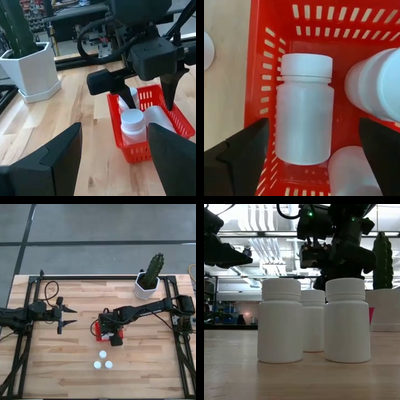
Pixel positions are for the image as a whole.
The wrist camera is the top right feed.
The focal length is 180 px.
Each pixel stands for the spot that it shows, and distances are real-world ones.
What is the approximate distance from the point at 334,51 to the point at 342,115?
0.06 metres

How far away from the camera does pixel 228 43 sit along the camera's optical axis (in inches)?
6.01

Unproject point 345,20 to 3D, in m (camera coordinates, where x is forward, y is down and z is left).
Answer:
(0.119, -0.052, -0.030)

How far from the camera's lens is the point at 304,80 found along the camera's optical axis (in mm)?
110

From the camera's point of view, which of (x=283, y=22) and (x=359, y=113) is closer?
(x=283, y=22)

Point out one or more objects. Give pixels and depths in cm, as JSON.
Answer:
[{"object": "red basket", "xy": [357, 26], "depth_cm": 12.4}]

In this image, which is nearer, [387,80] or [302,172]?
[387,80]

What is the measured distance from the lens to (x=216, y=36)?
15.3 centimetres

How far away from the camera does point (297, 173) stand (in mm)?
161

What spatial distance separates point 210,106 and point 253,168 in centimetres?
10.3

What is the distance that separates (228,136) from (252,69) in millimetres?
93

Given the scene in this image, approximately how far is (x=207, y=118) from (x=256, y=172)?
10.1 cm

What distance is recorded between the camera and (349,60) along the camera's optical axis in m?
0.15

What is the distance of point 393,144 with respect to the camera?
75 mm

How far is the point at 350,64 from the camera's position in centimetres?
14.8

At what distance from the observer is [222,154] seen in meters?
0.06

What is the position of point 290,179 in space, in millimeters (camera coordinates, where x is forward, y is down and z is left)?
(160, 74, 10)
